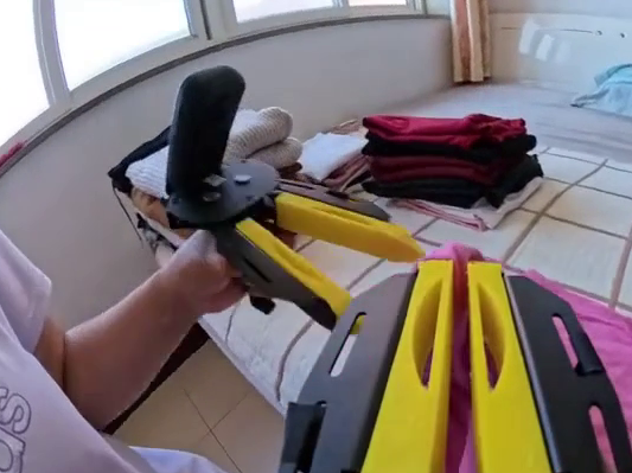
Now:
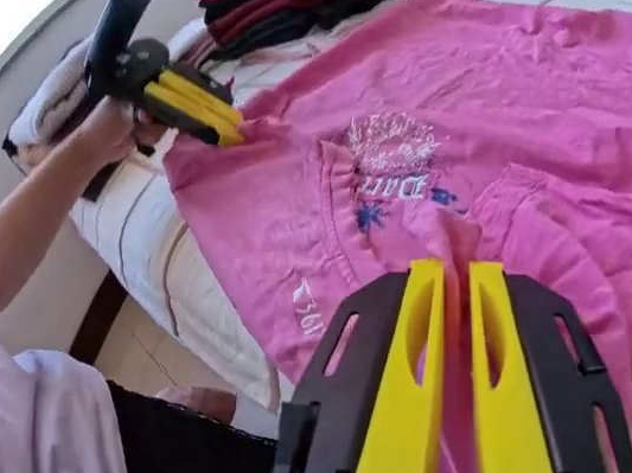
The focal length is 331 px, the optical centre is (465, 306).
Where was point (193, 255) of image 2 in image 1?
hidden
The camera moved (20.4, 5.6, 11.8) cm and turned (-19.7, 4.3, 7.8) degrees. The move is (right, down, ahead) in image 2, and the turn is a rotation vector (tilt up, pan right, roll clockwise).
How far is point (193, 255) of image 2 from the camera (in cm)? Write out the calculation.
Same point in image 1: hidden, so can't triangulate
Depth by eye: about 26.9 cm
